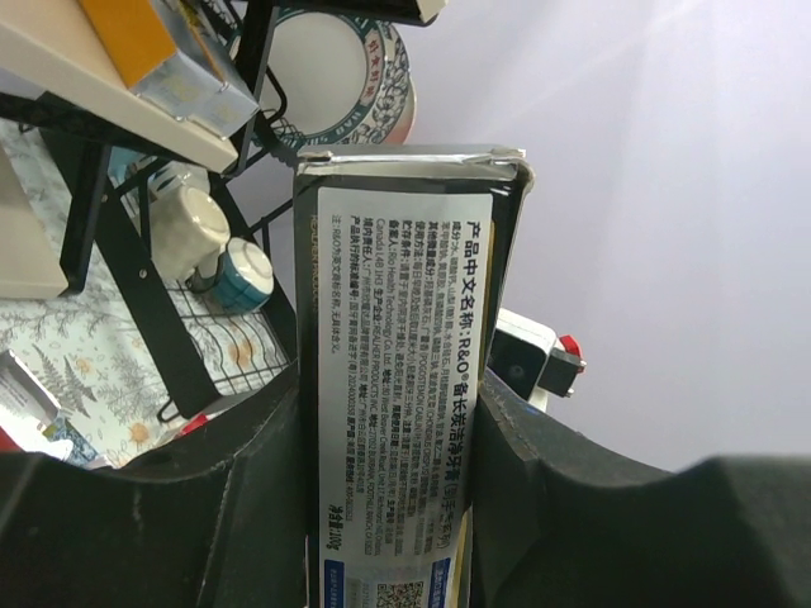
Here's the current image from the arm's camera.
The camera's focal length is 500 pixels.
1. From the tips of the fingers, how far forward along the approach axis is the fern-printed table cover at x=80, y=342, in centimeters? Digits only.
18.9
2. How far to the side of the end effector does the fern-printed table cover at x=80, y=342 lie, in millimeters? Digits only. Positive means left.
298
